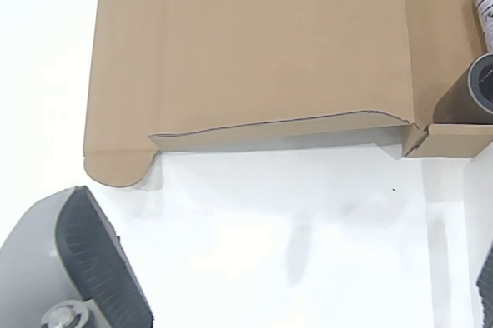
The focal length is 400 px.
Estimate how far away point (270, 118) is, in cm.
30.9
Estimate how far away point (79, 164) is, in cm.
33.8
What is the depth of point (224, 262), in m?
0.328
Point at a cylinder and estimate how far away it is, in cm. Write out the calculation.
Position in the image: (491, 88)
Edges: (482, 56), (482, 123)
Apparent size = 123 - 56 = 67 px
Real size ≈ 5.0 cm
Depth = focal length · real size / apparent size = 400 · 5.0 / 67 = 29.9 cm
